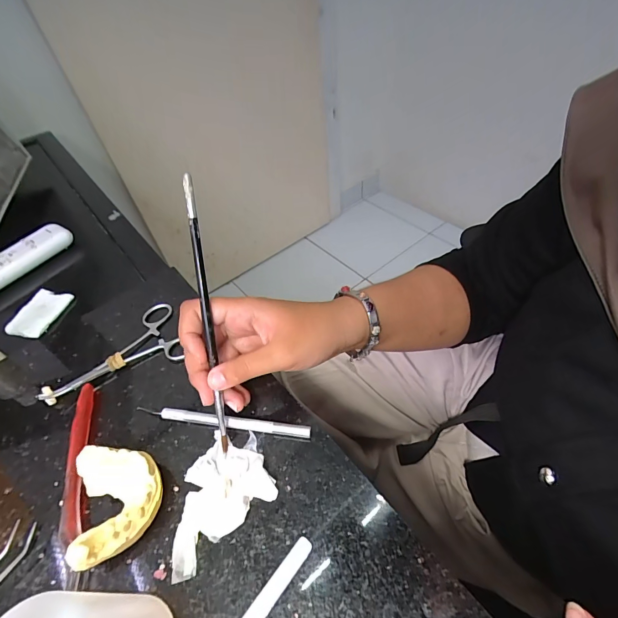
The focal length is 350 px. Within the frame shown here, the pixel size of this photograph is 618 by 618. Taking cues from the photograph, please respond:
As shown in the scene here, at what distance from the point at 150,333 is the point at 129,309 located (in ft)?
0.163

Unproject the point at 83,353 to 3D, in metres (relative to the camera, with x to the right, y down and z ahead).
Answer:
(-0.207, 0.041, 0.321)

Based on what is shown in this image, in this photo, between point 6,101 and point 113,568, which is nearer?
point 113,568

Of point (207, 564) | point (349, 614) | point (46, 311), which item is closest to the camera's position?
point (349, 614)

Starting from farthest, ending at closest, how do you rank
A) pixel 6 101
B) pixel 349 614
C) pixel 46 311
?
pixel 6 101
pixel 46 311
pixel 349 614

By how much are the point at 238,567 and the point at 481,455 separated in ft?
0.892

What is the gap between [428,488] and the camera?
415 mm

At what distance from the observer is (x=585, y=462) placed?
19.2cm

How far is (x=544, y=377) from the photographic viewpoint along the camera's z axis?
8.78 inches

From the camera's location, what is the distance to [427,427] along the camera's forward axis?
0.428 metres

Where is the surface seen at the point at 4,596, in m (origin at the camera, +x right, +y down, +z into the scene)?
(-0.180, 0.170, 0.207)

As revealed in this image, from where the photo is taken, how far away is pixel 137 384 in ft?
0.957

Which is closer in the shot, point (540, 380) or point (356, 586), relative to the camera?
point (356, 586)

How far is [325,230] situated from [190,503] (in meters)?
1.480

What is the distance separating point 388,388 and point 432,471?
0.115m

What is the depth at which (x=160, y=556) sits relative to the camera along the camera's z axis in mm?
211

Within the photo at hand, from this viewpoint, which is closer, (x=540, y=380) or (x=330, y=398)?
(x=540, y=380)

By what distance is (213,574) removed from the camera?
204 millimetres

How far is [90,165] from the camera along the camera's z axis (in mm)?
977

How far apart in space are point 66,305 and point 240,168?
1143mm

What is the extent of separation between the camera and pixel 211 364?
0.781 feet

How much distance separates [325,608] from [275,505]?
5.8 centimetres

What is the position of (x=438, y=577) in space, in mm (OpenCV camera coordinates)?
(71, 148, 193)
